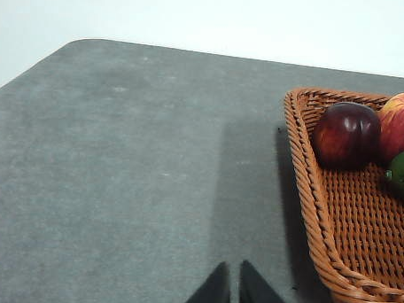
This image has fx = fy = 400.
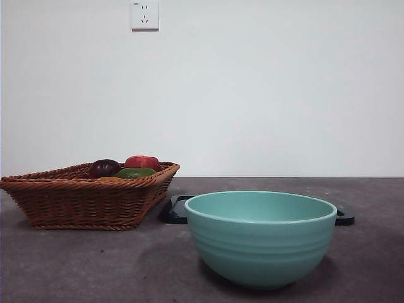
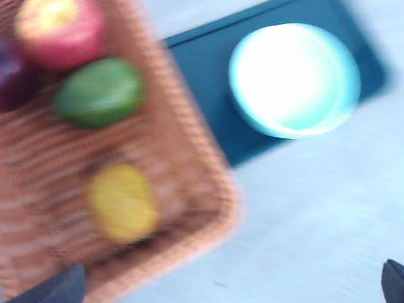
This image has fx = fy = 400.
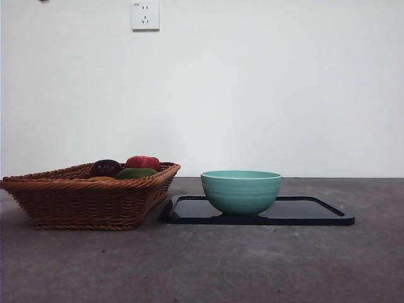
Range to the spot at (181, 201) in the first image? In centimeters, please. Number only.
33.8

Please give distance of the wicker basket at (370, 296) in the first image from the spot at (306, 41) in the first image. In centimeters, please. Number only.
57.6

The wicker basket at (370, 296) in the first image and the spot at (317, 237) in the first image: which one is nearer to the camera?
wicker basket at (370, 296) in the first image

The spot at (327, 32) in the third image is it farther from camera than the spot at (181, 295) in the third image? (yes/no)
Yes.

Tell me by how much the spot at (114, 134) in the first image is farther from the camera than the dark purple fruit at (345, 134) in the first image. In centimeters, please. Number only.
7.6

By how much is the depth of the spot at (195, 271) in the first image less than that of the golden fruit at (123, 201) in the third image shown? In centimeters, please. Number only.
7.3

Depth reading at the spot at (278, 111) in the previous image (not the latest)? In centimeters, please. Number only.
44.5

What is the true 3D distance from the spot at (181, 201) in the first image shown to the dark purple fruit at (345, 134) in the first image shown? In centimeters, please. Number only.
15.9

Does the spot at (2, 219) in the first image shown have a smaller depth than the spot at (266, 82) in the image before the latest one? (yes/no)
Yes.

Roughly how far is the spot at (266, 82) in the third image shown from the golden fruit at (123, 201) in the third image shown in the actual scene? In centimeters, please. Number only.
21.2

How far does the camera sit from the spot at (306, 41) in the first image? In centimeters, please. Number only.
69.0

